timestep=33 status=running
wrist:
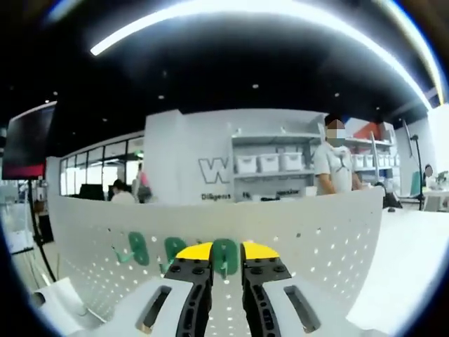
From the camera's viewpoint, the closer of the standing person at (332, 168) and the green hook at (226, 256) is the green hook.
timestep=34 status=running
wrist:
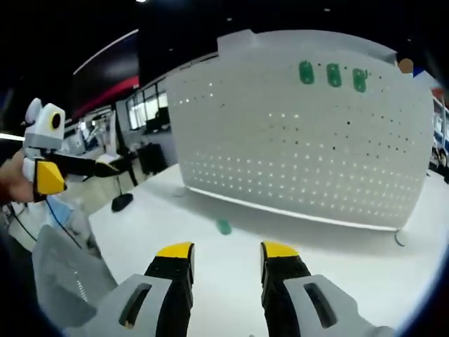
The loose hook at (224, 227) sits 1 foot from the camera.
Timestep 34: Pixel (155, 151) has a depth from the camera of 8 feet.
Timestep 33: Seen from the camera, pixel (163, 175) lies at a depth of 8 feet.
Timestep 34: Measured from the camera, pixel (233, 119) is 1 foot away.
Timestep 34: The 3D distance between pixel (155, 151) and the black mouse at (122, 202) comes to 8 feet.
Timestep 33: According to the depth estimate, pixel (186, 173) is 9 feet from the camera.
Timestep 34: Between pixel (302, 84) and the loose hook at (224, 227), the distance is 1 foot.
